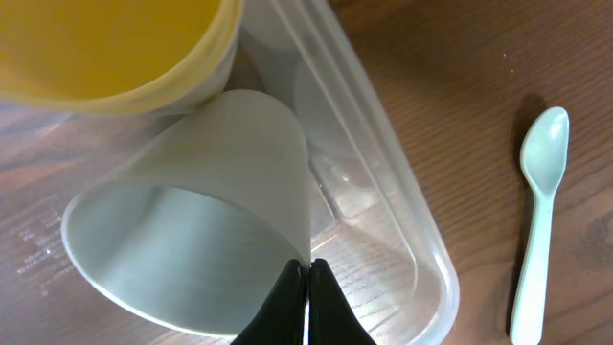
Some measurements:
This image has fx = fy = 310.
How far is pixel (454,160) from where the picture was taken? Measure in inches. Around 7.7 inches
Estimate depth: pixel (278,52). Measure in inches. Around 7.0 inches
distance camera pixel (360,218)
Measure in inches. Around 7.5 inches
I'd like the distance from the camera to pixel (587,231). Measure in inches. Around 8.3 inches
